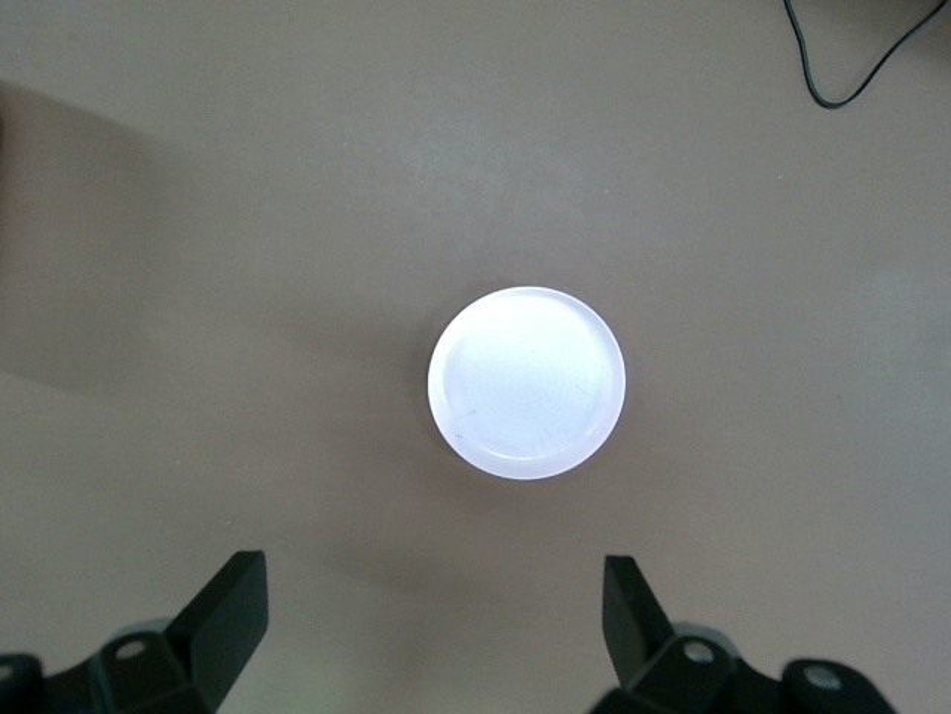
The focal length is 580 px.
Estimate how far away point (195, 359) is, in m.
0.55
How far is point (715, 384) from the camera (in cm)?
56.2
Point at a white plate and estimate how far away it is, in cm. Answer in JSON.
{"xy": [526, 368], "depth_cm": 55.3}
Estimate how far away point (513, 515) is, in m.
0.58
